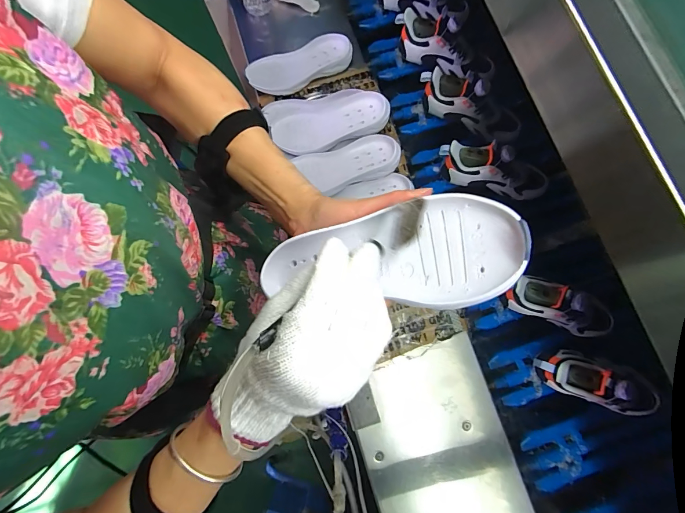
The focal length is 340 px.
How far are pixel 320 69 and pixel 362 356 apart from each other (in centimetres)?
64.3

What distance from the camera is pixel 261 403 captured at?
0.225 m

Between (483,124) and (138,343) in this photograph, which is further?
(483,124)

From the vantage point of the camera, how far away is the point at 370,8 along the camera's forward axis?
2.485ft

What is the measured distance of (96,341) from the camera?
175 mm

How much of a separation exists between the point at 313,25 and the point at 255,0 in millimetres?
130

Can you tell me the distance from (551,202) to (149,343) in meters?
0.752

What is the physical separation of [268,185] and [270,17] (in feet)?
2.028

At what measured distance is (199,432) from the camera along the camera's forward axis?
248 millimetres

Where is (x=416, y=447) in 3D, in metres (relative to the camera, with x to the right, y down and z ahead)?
(0.223, 0.578, 1.012)

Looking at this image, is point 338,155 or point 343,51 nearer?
point 338,155

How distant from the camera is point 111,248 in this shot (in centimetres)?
18.1

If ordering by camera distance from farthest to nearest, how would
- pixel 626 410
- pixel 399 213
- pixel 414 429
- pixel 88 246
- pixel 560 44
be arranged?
1. pixel 414 429
2. pixel 560 44
3. pixel 626 410
4. pixel 399 213
5. pixel 88 246

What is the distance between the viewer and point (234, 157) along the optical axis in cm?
33.1

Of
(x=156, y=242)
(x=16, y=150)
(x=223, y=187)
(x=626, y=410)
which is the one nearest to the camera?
(x=16, y=150)

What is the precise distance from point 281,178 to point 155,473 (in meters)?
0.265

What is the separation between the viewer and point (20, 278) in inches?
5.53

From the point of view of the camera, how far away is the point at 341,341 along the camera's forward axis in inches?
8.18

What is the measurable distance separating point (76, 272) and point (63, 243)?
15 millimetres

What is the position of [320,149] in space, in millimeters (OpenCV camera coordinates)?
(-41, -197, 618)

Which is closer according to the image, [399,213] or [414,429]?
[399,213]

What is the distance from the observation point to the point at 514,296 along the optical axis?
564 millimetres

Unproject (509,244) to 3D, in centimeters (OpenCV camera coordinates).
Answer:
(11.7, -0.9, 23.4)
